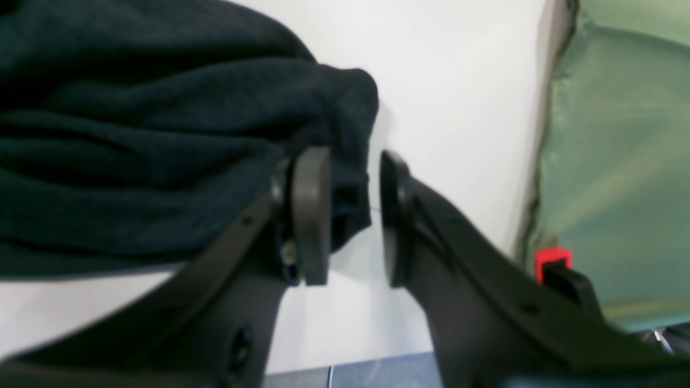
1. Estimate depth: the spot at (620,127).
It's 22.1 centimeters away.
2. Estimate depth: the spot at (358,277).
It's 17.5 centimeters away.
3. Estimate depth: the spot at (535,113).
It's 20.3 centimeters away.
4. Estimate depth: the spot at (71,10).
It's 11.7 centimeters away.
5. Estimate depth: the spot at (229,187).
It's 13.4 centimeters away.
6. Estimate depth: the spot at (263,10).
It's 15.0 centimeters away.
